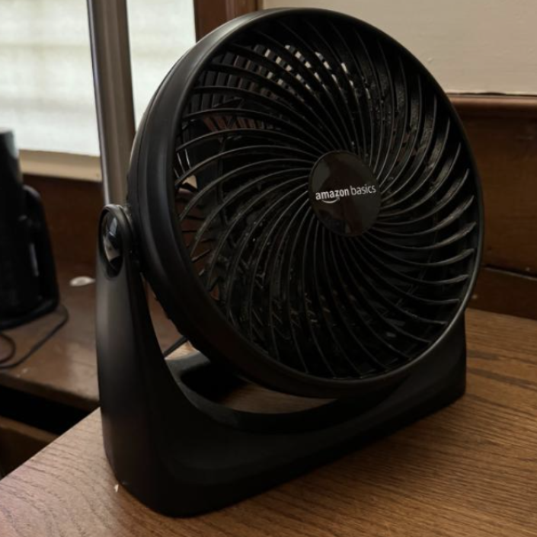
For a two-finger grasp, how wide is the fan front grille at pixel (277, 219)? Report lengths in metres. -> I'd estimate 0.219 m.
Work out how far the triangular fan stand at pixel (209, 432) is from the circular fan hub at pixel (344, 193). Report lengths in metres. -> approx 0.161 m
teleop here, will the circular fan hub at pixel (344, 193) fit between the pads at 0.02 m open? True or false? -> False
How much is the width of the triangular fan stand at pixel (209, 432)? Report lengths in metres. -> I'd say 0.212 m.
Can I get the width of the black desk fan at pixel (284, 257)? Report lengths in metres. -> Around 0.304 m across.
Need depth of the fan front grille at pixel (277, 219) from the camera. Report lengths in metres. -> 0.576 m or so.
